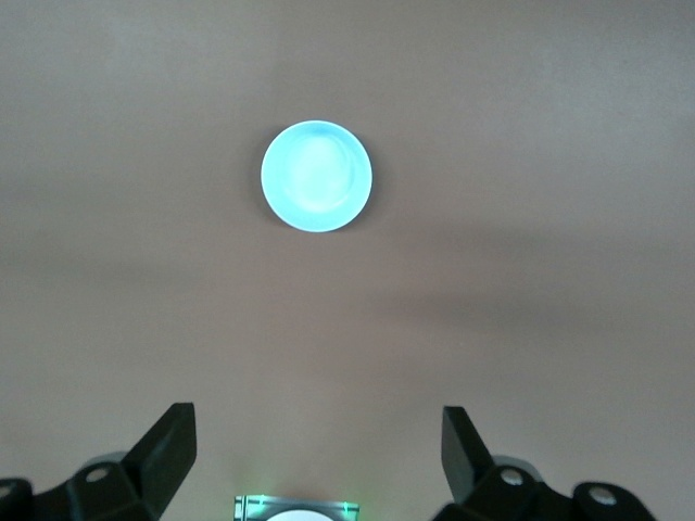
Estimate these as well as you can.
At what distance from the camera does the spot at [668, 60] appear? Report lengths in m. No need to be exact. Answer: 0.47 meters or so.
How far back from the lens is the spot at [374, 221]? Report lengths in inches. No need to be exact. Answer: I'd say 21 inches.
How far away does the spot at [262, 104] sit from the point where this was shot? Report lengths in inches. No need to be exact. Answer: I'd estimate 19 inches.
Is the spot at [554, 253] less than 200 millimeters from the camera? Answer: no
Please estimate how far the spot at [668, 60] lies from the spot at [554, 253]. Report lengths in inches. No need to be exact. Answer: About 10 inches.
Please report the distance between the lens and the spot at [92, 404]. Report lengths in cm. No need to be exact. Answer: Looks like 59 centimeters.
